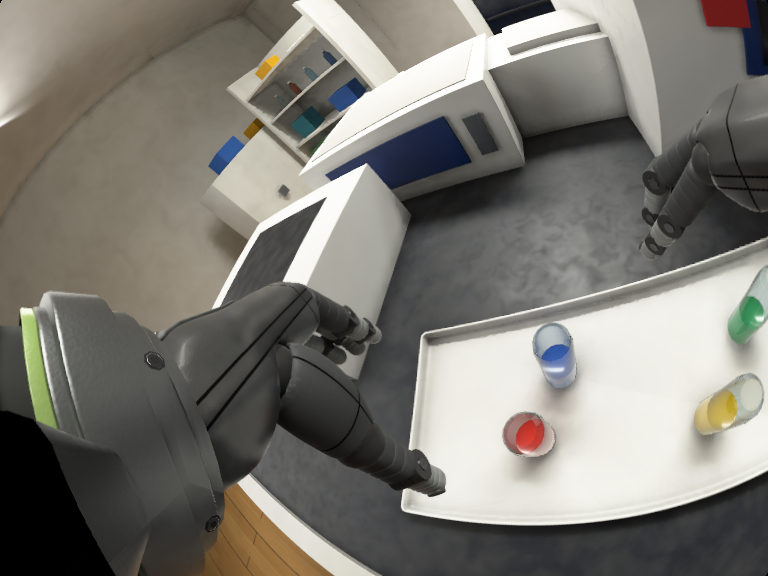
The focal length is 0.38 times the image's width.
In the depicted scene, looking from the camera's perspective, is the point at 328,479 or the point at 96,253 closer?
the point at 328,479

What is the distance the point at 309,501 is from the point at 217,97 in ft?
14.938

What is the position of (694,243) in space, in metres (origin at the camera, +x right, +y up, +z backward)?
(0.453, 0.065, -0.240)

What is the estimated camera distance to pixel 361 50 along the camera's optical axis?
5.960 feet

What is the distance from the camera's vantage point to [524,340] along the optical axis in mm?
365

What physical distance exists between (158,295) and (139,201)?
3.590 ft

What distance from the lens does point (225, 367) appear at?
5.4cm

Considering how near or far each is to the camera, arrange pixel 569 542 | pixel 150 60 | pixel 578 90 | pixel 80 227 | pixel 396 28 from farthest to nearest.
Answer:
pixel 396 28, pixel 150 60, pixel 80 227, pixel 578 90, pixel 569 542

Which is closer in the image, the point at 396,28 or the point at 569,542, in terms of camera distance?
the point at 569,542

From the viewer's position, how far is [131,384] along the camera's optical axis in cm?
2.7

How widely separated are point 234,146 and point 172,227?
1.180 meters

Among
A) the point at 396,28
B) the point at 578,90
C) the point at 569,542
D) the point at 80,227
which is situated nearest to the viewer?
the point at 569,542

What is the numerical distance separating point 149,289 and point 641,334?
140.39 inches

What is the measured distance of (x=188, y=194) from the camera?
2.766 metres

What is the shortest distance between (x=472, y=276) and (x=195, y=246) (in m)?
3.358

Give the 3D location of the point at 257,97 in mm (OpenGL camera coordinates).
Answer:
(-1326, 1997, -2360)

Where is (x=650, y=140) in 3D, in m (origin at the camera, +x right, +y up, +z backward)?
(0.507, 0.280, -0.327)

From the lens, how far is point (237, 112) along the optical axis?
321.8cm

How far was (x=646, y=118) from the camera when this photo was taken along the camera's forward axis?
1.000 ft

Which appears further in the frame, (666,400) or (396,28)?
(396,28)

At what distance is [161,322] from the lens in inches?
97.36

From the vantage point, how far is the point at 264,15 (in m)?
3.058

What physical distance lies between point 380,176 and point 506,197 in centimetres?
32.6
